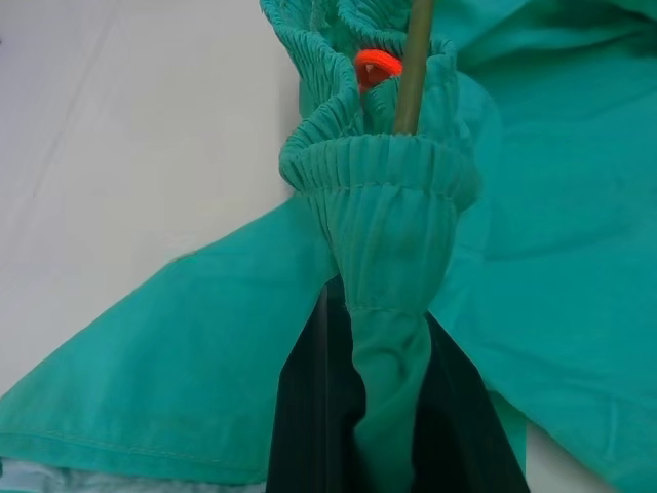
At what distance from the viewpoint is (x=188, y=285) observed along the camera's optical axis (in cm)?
15.3

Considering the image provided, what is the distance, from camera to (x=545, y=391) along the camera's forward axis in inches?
5.04

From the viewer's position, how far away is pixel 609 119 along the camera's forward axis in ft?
0.563

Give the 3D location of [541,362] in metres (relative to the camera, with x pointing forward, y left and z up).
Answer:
(0.133, -0.071, -0.038)

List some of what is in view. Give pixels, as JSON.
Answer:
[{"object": "wire", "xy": [413, 72]}]

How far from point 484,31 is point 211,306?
15.5 cm

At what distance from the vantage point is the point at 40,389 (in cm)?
13.7

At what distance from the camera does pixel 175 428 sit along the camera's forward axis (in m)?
0.129

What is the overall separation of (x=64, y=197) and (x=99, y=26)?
215 millimetres

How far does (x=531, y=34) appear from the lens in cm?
17.5

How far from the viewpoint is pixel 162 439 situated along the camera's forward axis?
0.127 metres

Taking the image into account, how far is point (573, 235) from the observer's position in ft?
0.499

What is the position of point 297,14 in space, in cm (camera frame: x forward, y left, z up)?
(12.5, 1.0, 7.3)

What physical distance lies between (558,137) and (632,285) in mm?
70

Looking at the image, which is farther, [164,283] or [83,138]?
[83,138]

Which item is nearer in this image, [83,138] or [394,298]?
[394,298]

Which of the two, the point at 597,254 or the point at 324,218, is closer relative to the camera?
the point at 324,218
